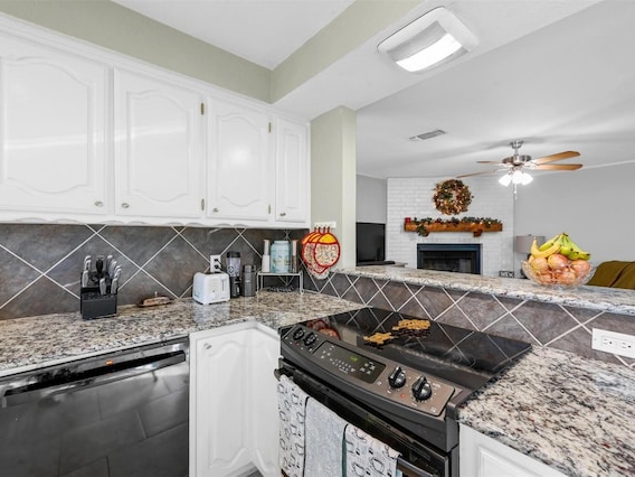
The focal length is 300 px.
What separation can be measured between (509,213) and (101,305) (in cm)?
589

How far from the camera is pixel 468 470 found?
765 millimetres

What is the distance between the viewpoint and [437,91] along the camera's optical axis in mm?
2296

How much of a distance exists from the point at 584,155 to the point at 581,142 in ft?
2.37

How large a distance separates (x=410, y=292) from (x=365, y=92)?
3.93ft

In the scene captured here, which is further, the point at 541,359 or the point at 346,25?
the point at 346,25

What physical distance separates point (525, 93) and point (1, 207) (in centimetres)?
321

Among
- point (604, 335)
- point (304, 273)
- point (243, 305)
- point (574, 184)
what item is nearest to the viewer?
point (604, 335)

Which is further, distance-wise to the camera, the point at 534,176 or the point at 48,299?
the point at 534,176

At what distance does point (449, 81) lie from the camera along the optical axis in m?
2.15

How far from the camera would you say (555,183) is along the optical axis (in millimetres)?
5038

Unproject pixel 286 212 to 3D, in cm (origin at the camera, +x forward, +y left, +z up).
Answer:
(211, 21, 18)

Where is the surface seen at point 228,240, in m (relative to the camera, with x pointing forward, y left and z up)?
(2.19, 0.64, -0.01)

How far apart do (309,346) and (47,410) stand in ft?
3.05

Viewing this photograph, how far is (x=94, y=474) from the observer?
1.14 metres

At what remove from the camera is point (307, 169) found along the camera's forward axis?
2227 mm

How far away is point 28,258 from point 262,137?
1.39 m

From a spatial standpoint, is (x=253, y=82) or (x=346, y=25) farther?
(x=253, y=82)

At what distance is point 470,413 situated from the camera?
2.45 ft

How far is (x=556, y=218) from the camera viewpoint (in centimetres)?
503

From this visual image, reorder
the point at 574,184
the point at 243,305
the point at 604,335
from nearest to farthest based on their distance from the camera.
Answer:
the point at 604,335
the point at 243,305
the point at 574,184

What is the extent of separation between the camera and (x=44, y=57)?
4.31 ft

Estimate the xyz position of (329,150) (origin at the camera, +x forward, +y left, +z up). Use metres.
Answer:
(2.10, -0.08, 0.60)
